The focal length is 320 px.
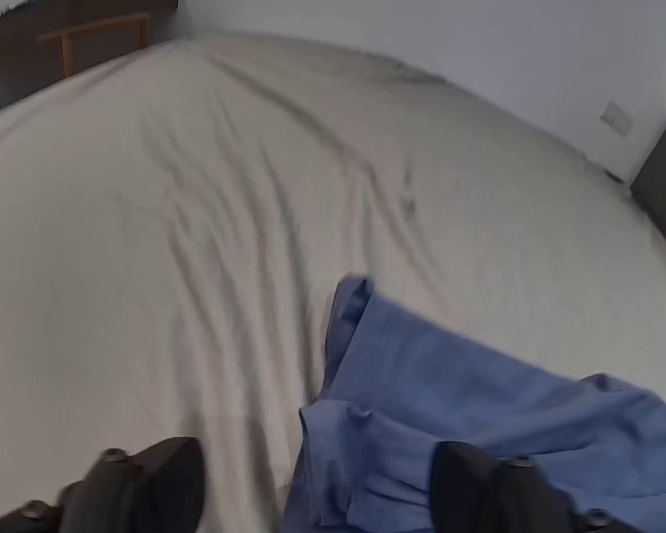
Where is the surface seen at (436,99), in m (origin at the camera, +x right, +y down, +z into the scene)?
(0.315, -0.511, 0.866)

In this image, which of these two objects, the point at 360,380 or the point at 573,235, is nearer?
the point at 360,380

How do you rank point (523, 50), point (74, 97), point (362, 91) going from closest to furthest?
point (74, 97)
point (362, 91)
point (523, 50)

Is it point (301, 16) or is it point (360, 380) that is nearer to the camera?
point (360, 380)

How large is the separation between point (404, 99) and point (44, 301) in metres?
0.819

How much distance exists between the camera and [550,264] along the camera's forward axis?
1.207 feet

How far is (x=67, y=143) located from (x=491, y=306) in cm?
52.9

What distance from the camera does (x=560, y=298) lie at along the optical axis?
1.054 ft

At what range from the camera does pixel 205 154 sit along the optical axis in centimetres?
33.2

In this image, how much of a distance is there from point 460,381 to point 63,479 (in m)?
0.233

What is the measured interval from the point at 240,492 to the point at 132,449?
62mm

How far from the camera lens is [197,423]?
0.148m

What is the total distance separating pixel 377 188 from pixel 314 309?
0.640 feet

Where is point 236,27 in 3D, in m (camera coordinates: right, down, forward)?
(-0.401, -1.057, 1.123)

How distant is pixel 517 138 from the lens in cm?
87.9

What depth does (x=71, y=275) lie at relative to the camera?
18.7 centimetres

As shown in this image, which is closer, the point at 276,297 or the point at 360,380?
the point at 360,380

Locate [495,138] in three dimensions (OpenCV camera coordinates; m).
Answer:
(0.434, -0.349, 0.755)

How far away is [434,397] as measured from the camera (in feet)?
0.545

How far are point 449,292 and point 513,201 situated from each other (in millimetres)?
308

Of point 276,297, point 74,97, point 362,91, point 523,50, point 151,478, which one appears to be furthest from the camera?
point 523,50

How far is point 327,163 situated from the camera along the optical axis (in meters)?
0.375

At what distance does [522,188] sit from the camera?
21.07 inches
